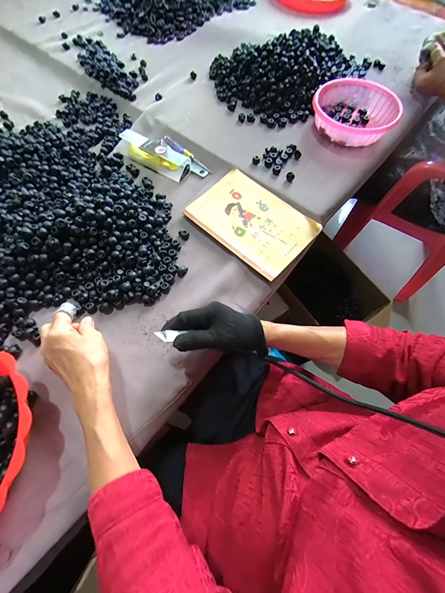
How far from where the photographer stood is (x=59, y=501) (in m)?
0.307

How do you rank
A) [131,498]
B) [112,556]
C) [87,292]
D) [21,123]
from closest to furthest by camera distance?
[112,556] < [131,498] < [87,292] < [21,123]

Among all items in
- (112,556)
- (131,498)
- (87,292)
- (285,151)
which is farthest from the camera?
(285,151)

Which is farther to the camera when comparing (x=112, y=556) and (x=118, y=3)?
(x=118, y=3)

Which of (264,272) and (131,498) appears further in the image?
(264,272)

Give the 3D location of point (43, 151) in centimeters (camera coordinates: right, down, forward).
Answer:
(-36.2, -29.2, 52.4)

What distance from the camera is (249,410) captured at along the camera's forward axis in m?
0.424

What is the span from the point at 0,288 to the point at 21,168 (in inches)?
10.42

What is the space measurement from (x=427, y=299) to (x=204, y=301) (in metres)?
1.196

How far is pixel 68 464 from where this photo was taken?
326 millimetres

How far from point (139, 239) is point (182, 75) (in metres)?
0.509

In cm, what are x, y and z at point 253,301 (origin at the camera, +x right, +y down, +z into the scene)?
(5.0, 0.7, 41.9)

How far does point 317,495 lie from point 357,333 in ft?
0.677

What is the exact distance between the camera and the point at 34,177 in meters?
0.493

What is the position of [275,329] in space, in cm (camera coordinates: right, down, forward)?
(7.1, 4.5, 35.2)

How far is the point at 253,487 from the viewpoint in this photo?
1.045 ft

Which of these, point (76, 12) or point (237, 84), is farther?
point (76, 12)

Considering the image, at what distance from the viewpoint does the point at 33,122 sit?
0.595 m

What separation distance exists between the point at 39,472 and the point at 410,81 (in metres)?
1.054

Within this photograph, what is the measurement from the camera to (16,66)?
68.8 cm

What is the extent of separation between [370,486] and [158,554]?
19.0 cm

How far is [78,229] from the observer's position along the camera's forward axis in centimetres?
41.2

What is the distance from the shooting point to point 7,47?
0.709 meters
